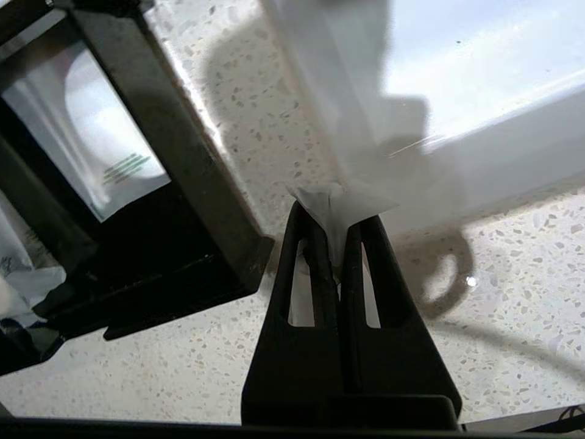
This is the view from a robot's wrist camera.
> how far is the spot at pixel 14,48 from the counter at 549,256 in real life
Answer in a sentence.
My estimate is 25.7 centimeters.
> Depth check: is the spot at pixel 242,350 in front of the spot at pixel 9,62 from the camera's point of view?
No
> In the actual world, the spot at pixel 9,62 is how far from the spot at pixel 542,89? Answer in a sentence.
The distance is about 22.6 centimeters.
